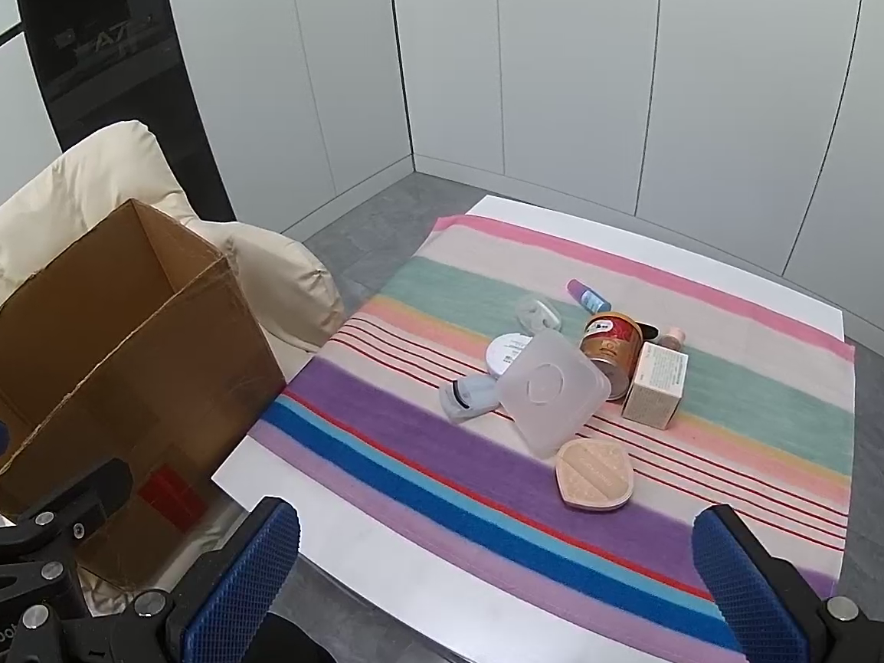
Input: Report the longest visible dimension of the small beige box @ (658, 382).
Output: End to end, the small beige box @ (658, 382) spans about 7.0 centimetres.
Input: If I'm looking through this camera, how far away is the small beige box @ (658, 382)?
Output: The small beige box @ (658, 382) is at a depth of 37.9 centimetres.
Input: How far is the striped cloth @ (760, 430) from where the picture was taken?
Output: From where the picture was taken, the striped cloth @ (760, 430) is about 39.8 centimetres away.
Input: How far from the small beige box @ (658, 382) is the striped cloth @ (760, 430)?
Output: The direct distance between the striped cloth @ (760, 430) and the small beige box @ (658, 382) works out to 12.9 centimetres.
